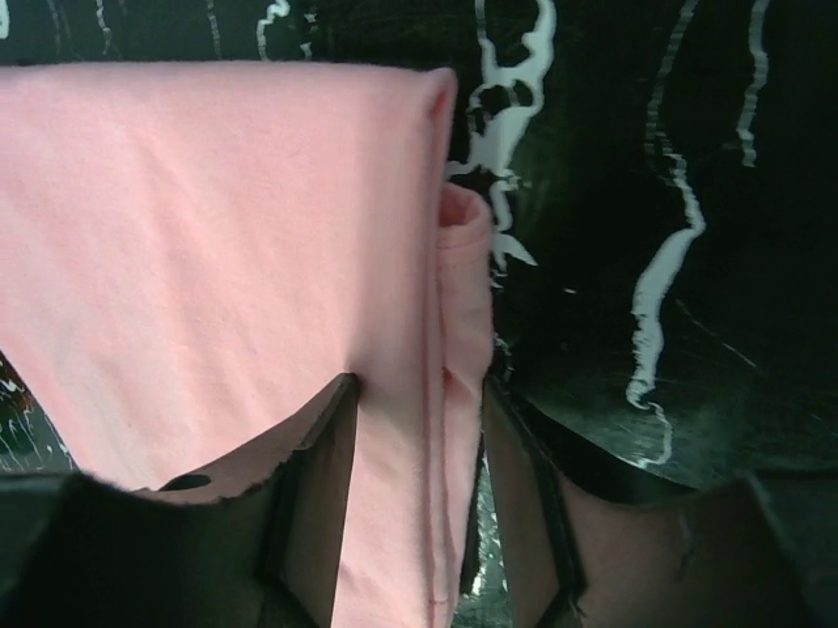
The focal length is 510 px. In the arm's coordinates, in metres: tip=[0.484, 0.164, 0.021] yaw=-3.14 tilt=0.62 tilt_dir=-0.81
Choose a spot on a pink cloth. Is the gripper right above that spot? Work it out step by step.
Pink cloth: pixel (231, 234)
Going straight down, the gripper lands at: (418, 386)
Offset right in the picture: about -0.052 m
Offset up in the picture: about 0.042 m
Picture right, in the arm's axes = (cos(yaw), sin(yaw)) = (cos(-3.14), sin(-3.14)) = (-1.000, -0.002)
Picture up, in the arm's axes = (-sin(yaw), cos(yaw)) = (0.002, -1.000)
Move = offset right * picture right + offset up * picture up = -0.052 * (-1.000, -0.002) + 0.042 * (0.002, -1.000) = (0.052, -0.042) m
New position = tip + move = (0.484, 0.164) + (0.052, -0.042) = (0.536, 0.122) m
Distance to move = sqrt(0.052^2 + (-0.042)^2) = 0.067 m
Lined up (within 0.02 m)? 0.067 >= 0.02, so no
